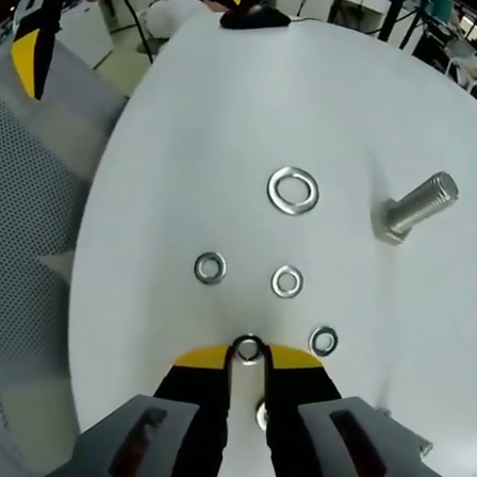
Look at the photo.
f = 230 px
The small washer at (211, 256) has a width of 19 mm.
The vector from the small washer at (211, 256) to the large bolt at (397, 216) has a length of 119 mm.
